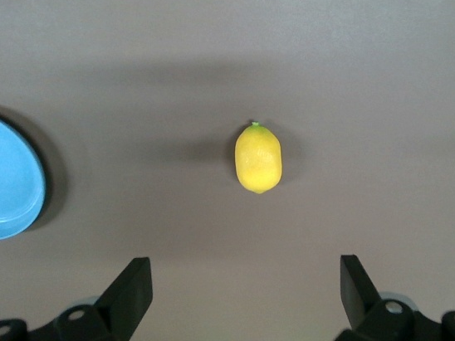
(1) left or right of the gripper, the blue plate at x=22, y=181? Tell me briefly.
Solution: Left, I think.
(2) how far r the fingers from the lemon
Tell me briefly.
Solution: It measures 23.1 cm.
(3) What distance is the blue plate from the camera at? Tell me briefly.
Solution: 44.8 cm.
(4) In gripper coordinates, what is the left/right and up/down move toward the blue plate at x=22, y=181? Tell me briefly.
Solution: You'd move 33.1 cm left and 2.7 cm down.
